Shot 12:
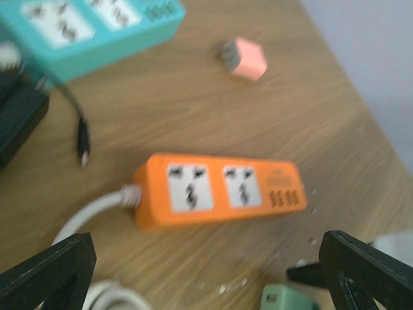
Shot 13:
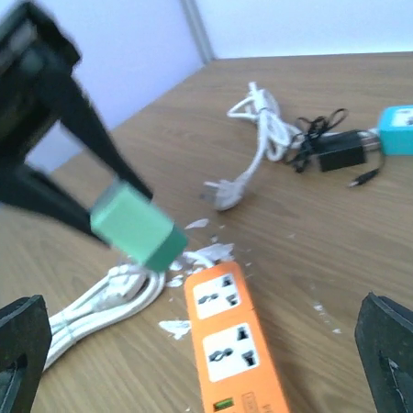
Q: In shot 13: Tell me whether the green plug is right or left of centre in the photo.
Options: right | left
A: left
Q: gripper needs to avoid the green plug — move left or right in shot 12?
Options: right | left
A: left
